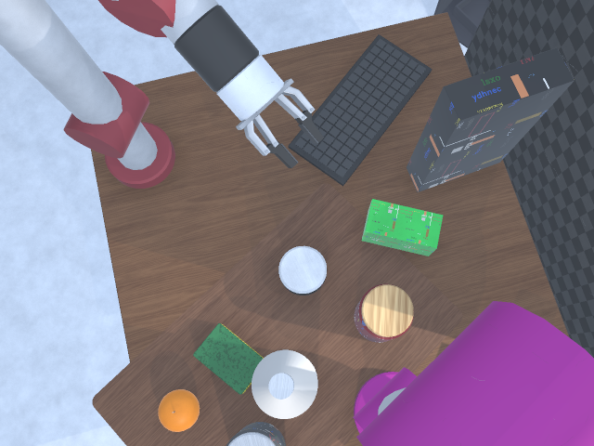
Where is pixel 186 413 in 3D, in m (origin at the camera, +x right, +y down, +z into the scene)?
(-0.177, 0.304, 0.898)

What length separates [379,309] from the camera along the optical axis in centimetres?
84.9

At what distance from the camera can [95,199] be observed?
6.092 feet

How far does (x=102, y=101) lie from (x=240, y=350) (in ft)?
1.477

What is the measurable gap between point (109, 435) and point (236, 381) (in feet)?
3.085

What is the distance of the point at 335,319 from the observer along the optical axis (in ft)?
3.226

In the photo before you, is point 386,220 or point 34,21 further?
point 386,220

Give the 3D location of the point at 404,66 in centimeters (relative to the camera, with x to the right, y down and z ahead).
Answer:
(21.3, -31.0, 108.9)

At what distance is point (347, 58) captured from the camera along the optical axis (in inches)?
43.79

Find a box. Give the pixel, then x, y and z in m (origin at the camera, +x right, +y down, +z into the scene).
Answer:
(402, 228), at (0.182, 0.009, 0.946)

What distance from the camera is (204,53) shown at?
638mm

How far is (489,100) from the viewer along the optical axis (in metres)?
0.735

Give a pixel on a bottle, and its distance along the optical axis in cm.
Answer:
(284, 384), 66.0 cm

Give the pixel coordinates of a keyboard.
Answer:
[361,109]

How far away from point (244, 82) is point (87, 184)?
1.374 m

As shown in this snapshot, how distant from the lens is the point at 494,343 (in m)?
0.281

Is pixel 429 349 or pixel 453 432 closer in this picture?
pixel 453 432

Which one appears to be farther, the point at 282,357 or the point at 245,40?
the point at 282,357

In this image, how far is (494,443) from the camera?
251 millimetres

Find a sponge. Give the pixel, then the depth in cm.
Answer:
(228, 358), 94.1 cm

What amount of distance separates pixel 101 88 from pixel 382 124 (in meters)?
0.512
